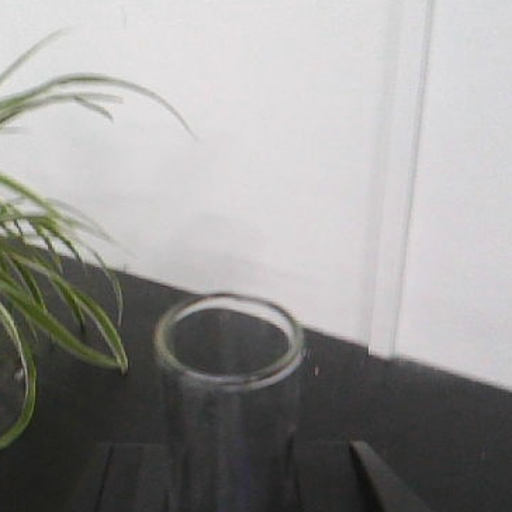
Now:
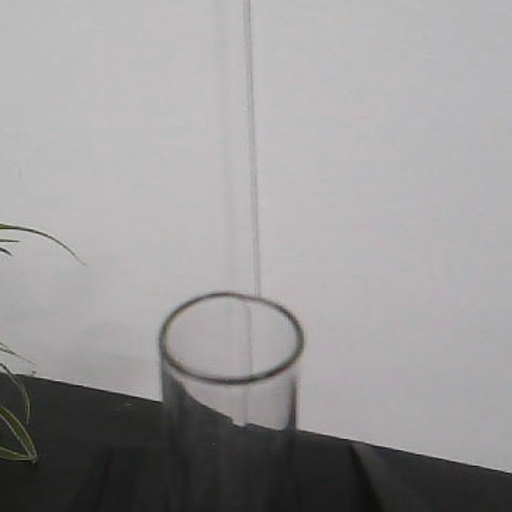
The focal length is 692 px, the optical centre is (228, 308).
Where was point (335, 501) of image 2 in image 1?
on the gripper
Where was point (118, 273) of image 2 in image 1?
[237, 156]
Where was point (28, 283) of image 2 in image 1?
[129, 161]
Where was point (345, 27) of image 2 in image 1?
out of view
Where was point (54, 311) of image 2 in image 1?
[155, 197]
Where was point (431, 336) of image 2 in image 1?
out of view
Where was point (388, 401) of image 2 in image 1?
out of view
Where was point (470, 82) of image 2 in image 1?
out of view
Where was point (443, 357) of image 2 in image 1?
out of view
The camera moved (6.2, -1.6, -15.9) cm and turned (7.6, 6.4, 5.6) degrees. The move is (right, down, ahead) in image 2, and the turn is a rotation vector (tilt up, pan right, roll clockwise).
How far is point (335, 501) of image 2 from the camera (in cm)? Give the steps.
Match in image 1: it moves with the camera, so can't triangulate
Depth ≈ 9.7 cm
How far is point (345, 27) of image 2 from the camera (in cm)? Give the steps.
Match in image 1: out of view, so can't triangulate
Depth ≈ 73.8 cm
